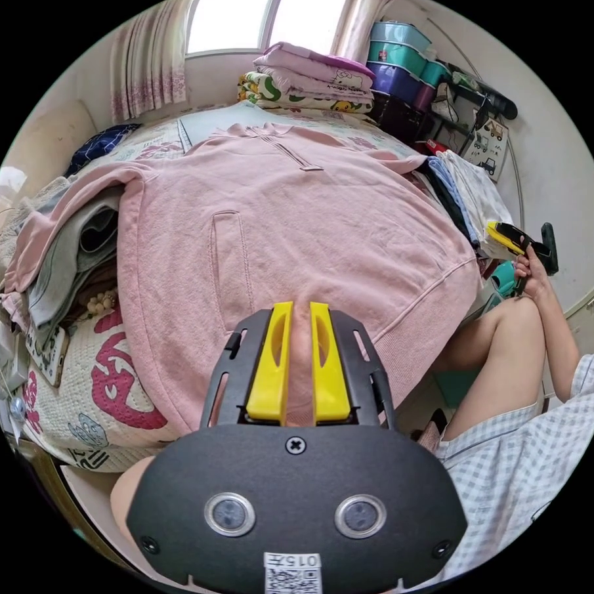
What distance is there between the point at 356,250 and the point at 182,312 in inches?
10.53

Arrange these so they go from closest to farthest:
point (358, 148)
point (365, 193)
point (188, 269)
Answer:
point (188, 269), point (365, 193), point (358, 148)

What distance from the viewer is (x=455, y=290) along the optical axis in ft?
0.94

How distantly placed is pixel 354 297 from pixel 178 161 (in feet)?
1.53

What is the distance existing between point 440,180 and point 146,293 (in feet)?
3.04

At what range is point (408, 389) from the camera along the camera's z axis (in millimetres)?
204

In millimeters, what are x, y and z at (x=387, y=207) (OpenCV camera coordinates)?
(211, -209, 372)

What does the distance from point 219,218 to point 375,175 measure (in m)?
0.45

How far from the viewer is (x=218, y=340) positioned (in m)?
0.20

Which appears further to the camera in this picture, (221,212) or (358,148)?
(358,148)

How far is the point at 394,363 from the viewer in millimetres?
213

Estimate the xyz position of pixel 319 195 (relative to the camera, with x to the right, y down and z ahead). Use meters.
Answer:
(0.046, -0.207, 0.343)

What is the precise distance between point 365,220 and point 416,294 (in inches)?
6.84

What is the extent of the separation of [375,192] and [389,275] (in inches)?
10.32

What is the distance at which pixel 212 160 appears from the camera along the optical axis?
0.34 m

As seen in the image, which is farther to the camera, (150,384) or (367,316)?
(367,316)

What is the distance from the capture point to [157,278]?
19.8cm

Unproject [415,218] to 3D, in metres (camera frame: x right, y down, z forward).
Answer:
(0.294, -0.197, 0.379)

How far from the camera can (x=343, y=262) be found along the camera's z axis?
0.883ft

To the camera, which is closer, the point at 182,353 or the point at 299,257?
the point at 182,353

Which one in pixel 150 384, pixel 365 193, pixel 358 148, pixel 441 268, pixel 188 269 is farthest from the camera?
pixel 358 148

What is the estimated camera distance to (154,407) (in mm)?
155

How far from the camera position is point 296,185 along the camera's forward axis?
34.2 cm
